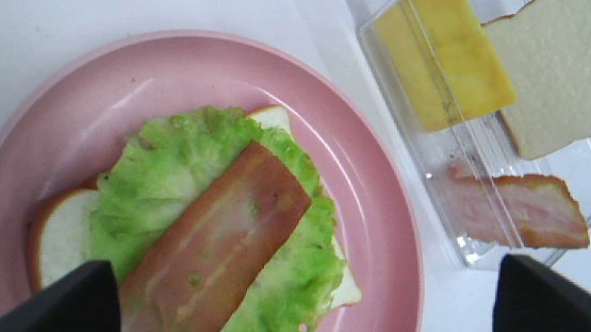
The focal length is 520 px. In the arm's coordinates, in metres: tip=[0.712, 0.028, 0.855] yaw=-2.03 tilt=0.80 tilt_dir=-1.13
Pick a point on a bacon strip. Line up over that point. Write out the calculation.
Bacon strip: pixel (207, 270)
Spot straight below the gripper: (160, 288)
Offset right in the picture ≈ 0.018 m
Offset up in the picture ≈ 0.007 m
Picture right, in the arm's axes = (cos(yaw), sin(yaw)) = (cos(-2.03), sin(-2.03)) = (-0.443, -0.896)
Picture up, in the arm's axes = (-sin(yaw), cos(yaw)) = (0.896, -0.443)
Move = offset right * picture right + offset up * picture up = 0.018 * (-0.443, -0.896) + 0.007 * (0.896, -0.443) = (-0.002, -0.019) m
Target = tip + move = (0.712, 0.028) + (-0.002, -0.019) = (0.710, 0.009) m
Distance to move = sqrt((-0.002)^2 + (-0.019)^2) = 0.019 m
Lined up before the move (within 0.02 m)? 0.019 < 0.02, so yes
